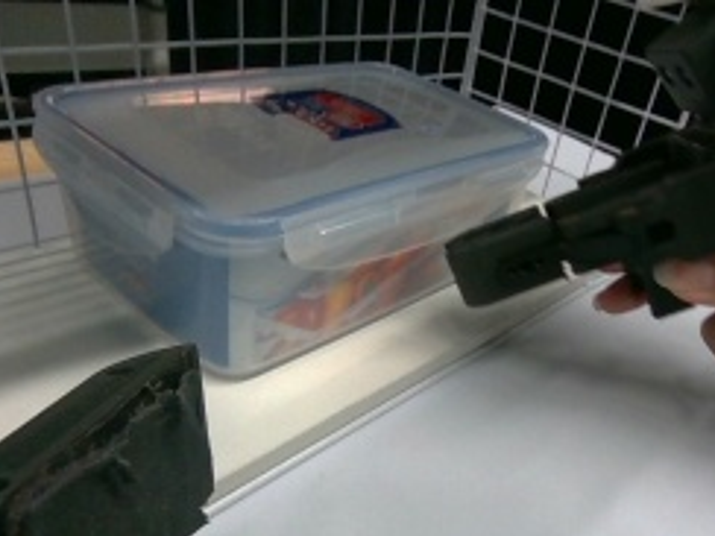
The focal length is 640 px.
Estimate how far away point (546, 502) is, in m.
0.236
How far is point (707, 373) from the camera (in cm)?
32.7
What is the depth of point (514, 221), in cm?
24.2
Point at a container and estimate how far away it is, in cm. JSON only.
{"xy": [288, 188], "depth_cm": 21.9}
